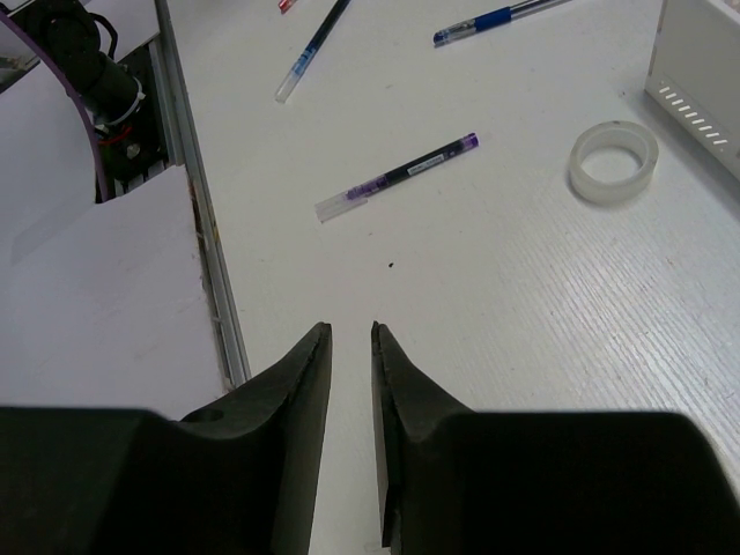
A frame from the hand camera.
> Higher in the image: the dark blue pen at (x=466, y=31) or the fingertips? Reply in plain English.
The dark blue pen at (x=466, y=31) is higher in the image.
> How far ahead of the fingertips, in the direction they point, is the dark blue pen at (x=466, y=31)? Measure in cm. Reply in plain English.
The forward offset of the dark blue pen at (x=466, y=31) from the gripper's fingertips along the gripper's axis is 33.3 cm.
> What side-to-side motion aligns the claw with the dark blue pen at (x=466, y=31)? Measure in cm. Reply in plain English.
Seen from the wrist camera, the dark blue pen at (x=466, y=31) is offset from the fingertips by 8.7 cm right.
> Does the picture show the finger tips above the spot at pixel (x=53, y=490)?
Yes.
